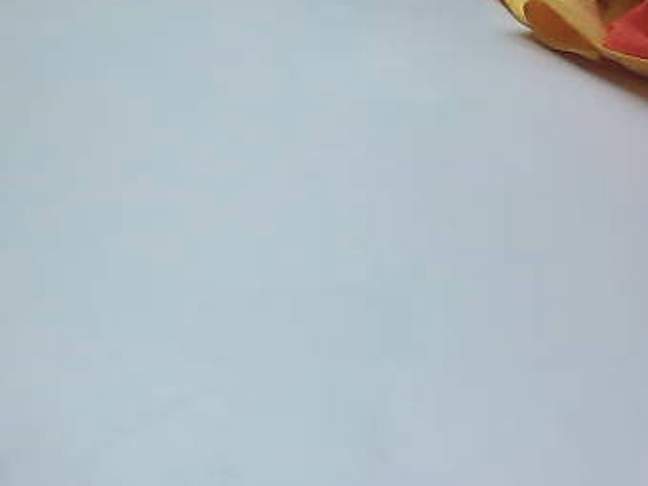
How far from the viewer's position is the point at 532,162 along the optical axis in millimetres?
486

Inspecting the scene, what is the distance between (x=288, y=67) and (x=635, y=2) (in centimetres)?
31.4

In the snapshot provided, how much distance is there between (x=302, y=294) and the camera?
1.145 ft

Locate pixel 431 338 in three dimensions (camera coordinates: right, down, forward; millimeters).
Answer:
(41, 37, 345)

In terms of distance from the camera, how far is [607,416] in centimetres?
33.2

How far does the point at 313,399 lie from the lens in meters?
0.304

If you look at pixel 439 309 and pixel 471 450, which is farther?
pixel 439 309

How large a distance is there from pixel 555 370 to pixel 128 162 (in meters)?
0.205

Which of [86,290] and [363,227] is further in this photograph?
[363,227]

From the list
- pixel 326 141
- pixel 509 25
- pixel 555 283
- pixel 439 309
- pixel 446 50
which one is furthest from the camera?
pixel 509 25

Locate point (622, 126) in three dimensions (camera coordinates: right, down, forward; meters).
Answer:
(0.180, -0.071, 0.550)

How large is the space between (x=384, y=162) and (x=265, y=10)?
0.196 meters

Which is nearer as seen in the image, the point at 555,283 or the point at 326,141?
the point at 555,283

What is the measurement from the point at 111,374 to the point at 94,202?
0.102 metres

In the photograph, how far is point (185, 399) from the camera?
0.952 ft

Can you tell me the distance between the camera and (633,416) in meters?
0.336

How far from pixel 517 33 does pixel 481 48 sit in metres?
0.052

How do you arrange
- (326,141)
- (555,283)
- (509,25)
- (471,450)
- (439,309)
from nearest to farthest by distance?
(471,450) → (439,309) → (555,283) → (326,141) → (509,25)

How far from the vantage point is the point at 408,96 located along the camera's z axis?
52.3 cm

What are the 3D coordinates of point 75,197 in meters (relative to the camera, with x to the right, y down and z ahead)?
(-0.108, -0.020, 0.367)

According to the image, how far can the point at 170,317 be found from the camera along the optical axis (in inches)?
12.62

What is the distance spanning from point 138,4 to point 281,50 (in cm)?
10.3

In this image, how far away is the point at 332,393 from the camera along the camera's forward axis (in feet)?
1.011
